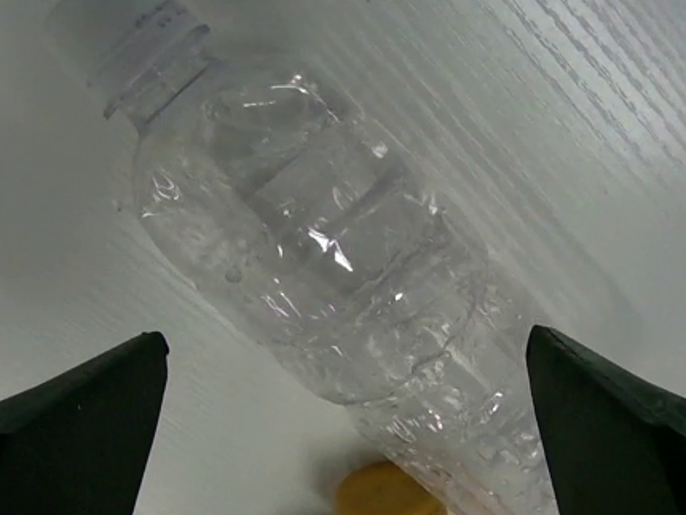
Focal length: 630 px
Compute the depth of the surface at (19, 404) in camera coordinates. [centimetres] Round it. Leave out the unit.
10
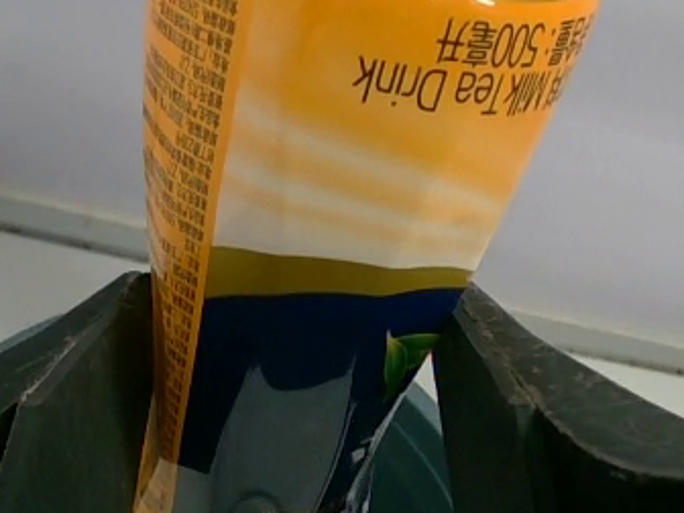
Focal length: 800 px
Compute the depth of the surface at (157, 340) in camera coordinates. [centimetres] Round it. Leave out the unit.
12
